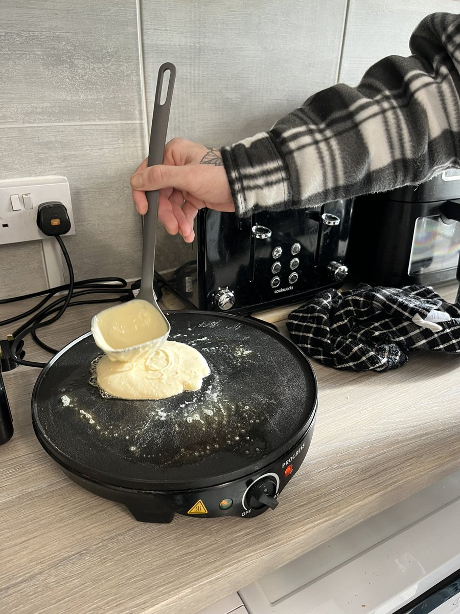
Question: Give me the depth of the black cooking plate.
1: 66cm
2: 127cm
Answer: 1: 66cm

Question: Give me the depth of the ladle with batter.
1: 76cm
2: 115cm
Answer: 1: 76cm

Question: Give me the depth of the crepe maker rim.
1: 59cm
2: 279cm
3: 128cm
Answer: 1: 59cm

Question: Give me the depth of the black toaster near 262,257.
1: 317cm
2: 90cm
3: 169cm
Answer: 2: 90cm

Question: Give me the depth of the long grey ladle handle near 156,159.
1: 113cm
2: 73cm
3: 177cm
4: 47cm
Answer: 2: 73cm

Question: Give me the depth of the surface at 381,249.
1: 189cm
2: 99cm
Answer: 2: 99cm

